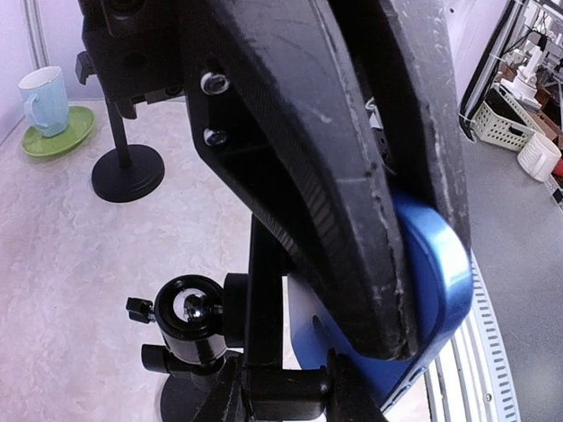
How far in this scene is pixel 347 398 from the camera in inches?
2.69

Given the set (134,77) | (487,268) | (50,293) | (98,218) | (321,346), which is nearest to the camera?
(134,77)

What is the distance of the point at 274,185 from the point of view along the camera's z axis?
79 mm

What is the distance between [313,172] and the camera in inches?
1.77

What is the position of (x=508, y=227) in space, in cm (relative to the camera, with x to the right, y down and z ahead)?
(41.3, 3.0, 47.5)

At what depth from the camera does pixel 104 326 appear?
0.931 ft

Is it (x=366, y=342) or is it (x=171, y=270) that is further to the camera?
(x=171, y=270)

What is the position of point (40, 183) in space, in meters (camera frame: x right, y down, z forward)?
(-0.374, -0.043, 0.394)

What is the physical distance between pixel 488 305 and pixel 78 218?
22.51 inches

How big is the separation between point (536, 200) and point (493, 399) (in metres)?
0.492

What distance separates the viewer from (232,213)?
0.412 meters

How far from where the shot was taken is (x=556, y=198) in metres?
0.567

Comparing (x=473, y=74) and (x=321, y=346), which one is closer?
(x=321, y=346)

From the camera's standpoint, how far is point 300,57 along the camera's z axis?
0.041m

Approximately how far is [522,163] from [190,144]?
757 mm

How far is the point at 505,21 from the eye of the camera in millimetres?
472

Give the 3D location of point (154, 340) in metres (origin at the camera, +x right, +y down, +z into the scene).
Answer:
(-0.128, 0.131, 0.286)

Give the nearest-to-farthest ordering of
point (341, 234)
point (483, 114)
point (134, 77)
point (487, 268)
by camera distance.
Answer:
point (341, 234), point (134, 77), point (487, 268), point (483, 114)

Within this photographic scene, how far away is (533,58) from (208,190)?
1.325 meters

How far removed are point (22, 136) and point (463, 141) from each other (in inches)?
37.17

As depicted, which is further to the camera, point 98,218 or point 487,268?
point 487,268

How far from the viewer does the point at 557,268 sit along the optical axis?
0.427 metres

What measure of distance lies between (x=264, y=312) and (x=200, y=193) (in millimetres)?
357
